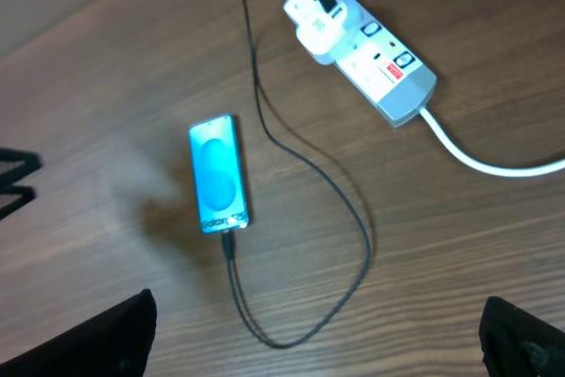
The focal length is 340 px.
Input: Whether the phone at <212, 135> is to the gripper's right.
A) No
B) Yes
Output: A) No
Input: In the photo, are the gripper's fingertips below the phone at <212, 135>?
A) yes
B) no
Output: A) yes
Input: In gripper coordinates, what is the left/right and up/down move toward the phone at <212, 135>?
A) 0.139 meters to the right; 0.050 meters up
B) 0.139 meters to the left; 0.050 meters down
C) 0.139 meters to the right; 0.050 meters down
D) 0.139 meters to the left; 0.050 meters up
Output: B) 0.139 meters to the left; 0.050 meters down
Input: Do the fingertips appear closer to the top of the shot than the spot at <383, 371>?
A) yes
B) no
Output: A) yes
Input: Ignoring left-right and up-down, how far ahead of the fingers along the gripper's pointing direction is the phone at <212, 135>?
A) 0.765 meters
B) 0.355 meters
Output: B) 0.355 meters
